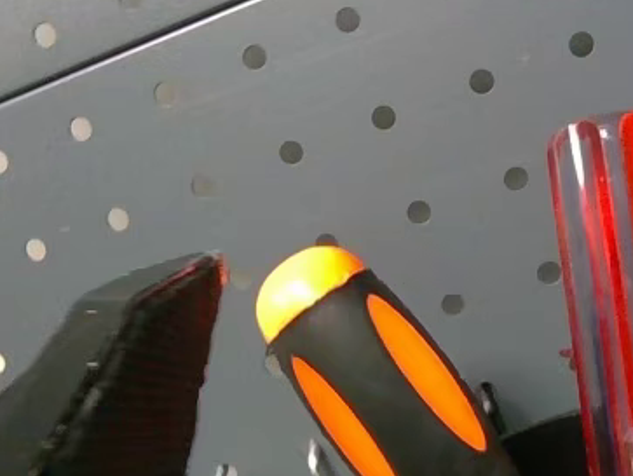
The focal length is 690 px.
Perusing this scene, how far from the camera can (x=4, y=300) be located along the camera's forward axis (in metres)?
0.256

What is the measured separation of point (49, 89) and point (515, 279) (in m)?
0.163

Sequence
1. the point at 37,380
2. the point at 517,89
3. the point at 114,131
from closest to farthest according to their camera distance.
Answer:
the point at 37,380, the point at 517,89, the point at 114,131

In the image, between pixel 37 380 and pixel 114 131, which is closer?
pixel 37 380

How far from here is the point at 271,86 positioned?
21.7 centimetres

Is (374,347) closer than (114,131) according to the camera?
Yes

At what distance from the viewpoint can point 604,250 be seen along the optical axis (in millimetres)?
117

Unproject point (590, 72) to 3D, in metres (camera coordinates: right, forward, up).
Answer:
(0.081, 0.194, 0.049)

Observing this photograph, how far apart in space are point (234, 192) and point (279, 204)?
0.015 m

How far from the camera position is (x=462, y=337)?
21.9cm

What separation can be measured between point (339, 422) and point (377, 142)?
9.6 centimetres

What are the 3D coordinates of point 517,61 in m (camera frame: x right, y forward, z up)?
(0.060, 0.198, 0.053)

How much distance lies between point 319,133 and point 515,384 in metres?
0.103

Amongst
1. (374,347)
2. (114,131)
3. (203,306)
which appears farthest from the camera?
(114,131)

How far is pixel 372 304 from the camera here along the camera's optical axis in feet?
0.485

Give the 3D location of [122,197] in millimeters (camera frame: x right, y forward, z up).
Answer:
(-63, 236, 13)

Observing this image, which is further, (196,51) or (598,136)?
(196,51)

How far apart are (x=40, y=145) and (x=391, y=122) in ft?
0.385

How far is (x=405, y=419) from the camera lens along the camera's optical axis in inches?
5.55

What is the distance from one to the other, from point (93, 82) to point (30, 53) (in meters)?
0.023

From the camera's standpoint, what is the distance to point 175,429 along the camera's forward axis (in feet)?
0.284

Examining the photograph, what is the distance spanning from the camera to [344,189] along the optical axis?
0.716ft

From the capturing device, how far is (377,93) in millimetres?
210
